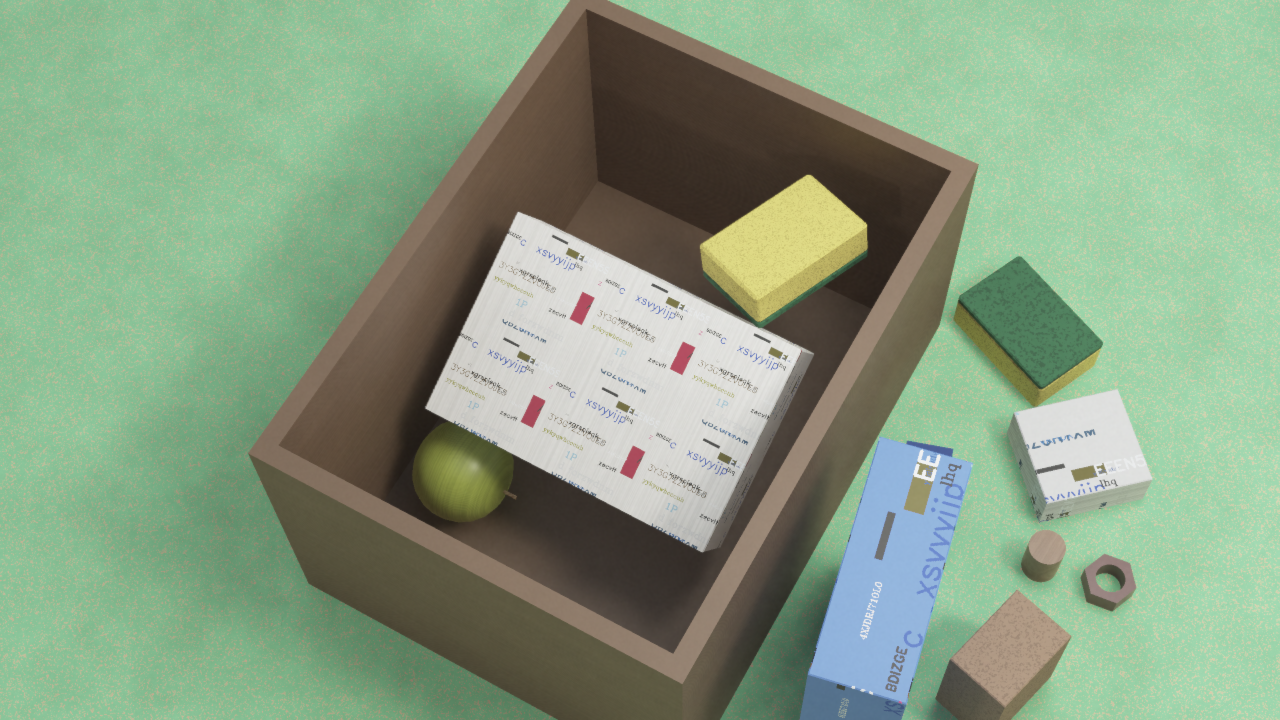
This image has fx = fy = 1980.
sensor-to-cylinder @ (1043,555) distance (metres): 1.4
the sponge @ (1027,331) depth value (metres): 1.4
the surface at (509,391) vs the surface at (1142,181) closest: surface at (509,391)
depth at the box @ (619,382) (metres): 1.3
